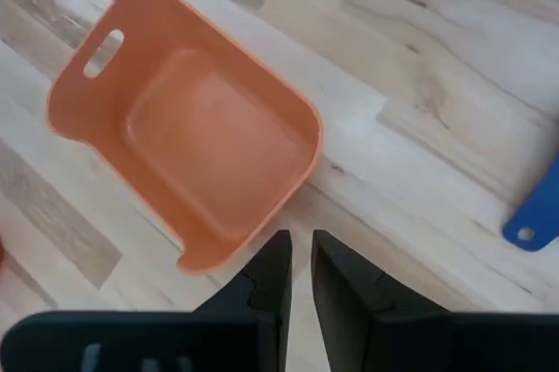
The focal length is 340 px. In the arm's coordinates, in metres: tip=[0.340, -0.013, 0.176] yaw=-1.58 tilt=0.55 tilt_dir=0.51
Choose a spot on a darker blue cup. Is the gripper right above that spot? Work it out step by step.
Darker blue cup: at (556, 186)
Spot straight below the gripper: (347, 233)
Gap right in the picture ≈ 0.148 m
Gap up in the picture ≈ 0.035 m
Picture right, in the arm's axes = (cos(yaw), sin(yaw)) = (cos(-1.58), sin(-1.58)) = (-0.009, -1.000)
Picture up, in the arm's axes = (-sin(yaw), cos(yaw)) = (1.000, -0.009)
Move = gap right * picture right + gap up * picture up = 0.148 * (-0.009, -1.000) + 0.035 * (1.000, -0.009) = (0.034, -0.148) m
Goal = tip + move = (0.340, -0.013) + (0.034, -0.148) = (0.374, -0.161) m
Length of the move = sqrt(0.034^2 + (-0.148)^2) = 0.152 m
Lined up (within 0.02 m)? 0.152 >= 0.02, so no
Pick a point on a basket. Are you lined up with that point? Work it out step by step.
Basket: at (70, 103)
Spot straight below the gripper: (347, 233)
Gap right in the picture ≈ -0.217 m
Gap up in the picture ≈ 0.108 m
Picture right, in the arm's axes = (cos(yaw), sin(yaw)) = (cos(-1.58), sin(-1.58)) = (-0.009, -1.000)
Picture up, in the arm's axes = (-sin(yaw), cos(yaw)) = (1.000, -0.009)
Move = gap right * picture right + gap up * picture up = -0.217 * (-0.009, -1.000) + 0.108 * (1.000, -0.009) = (0.110, 0.216) m
Goal = tip + move = (0.340, -0.013) + (0.110, 0.216) = (0.450, 0.203) m
Length of the move = sqrt(0.110^2 + 0.216^2) = 0.242 m
Lined up (within 0.02 m)? 0.242 >= 0.02, so no
